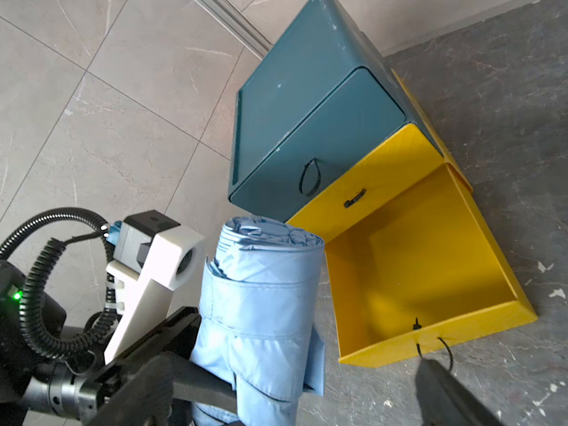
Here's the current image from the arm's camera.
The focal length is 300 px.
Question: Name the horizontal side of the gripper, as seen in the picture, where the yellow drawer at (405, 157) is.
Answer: Right

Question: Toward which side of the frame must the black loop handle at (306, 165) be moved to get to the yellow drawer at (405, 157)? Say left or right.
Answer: Right

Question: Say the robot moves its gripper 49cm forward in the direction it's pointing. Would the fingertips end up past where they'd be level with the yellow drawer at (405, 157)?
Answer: Yes

